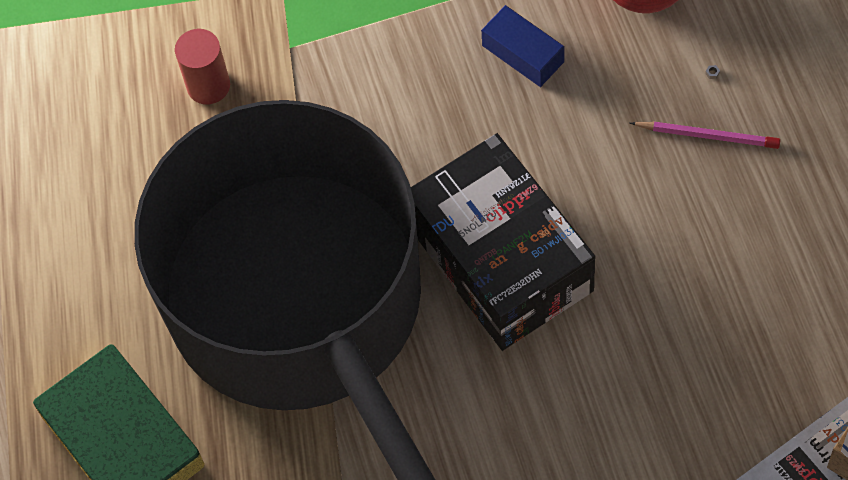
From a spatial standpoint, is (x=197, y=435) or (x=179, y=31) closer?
(x=197, y=435)

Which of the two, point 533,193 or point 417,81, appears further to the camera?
point 417,81

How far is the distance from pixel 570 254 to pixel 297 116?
224mm

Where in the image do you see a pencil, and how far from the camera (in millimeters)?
(710, 134), 1643 millimeters

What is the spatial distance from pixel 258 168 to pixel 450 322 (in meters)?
0.190

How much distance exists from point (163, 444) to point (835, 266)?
20.26 inches

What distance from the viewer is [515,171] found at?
1.575m

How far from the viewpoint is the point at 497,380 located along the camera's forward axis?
157.6cm

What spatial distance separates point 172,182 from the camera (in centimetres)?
156.7

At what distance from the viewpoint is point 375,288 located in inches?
63.26

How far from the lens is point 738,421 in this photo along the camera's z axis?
5.090 feet

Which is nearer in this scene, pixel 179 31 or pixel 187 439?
pixel 187 439

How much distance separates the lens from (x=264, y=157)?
5.313 ft

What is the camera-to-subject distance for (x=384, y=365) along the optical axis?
157.4 cm

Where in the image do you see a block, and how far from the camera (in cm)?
(523, 46), 166.5 cm

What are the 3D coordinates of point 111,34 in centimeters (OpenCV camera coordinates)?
(-25.1, -16.5, 172.0)

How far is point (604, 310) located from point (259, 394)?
0.265m

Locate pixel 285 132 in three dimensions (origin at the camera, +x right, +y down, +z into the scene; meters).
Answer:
(-0.103, -0.080, 1.589)

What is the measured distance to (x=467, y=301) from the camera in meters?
1.594
